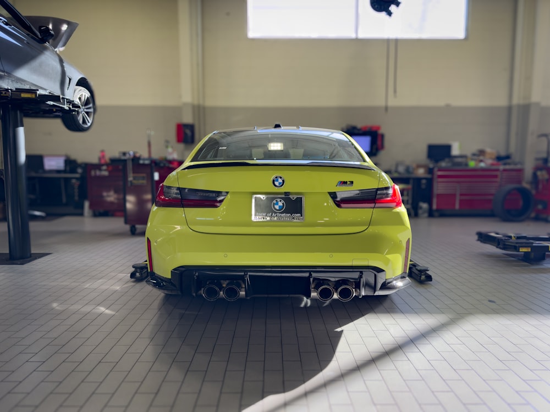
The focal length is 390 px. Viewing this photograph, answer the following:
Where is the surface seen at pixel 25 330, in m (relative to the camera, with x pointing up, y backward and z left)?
(-0.83, -2.59, 1.67)

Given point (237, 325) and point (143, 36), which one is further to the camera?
point (143, 36)

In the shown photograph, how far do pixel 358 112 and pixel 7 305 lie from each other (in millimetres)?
8194

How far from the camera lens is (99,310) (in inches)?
117

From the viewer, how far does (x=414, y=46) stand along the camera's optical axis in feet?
30.5

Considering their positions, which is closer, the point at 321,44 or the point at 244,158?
the point at 244,158

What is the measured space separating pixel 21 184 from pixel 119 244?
1536mm

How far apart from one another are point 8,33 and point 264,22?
666 cm

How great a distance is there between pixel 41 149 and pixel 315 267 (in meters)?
9.54

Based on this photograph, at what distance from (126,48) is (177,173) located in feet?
27.2

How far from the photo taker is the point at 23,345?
2.37m

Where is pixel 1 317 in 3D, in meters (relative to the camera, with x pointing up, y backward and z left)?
(-0.81, -2.82, 1.98)

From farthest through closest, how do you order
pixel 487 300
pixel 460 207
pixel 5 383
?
pixel 460 207, pixel 487 300, pixel 5 383

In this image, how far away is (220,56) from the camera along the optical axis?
9.34m

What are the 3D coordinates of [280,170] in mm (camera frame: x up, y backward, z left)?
(213, -2295, -31)

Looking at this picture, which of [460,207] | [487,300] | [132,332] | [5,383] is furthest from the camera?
[460,207]

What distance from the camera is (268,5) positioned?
30.3 feet

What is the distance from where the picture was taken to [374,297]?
10.8ft

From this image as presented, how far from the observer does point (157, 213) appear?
2361 millimetres

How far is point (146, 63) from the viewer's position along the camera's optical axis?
9289 millimetres

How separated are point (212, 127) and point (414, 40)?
5266 mm

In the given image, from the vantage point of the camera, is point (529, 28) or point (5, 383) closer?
point (5, 383)

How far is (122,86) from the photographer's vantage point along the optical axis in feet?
30.7
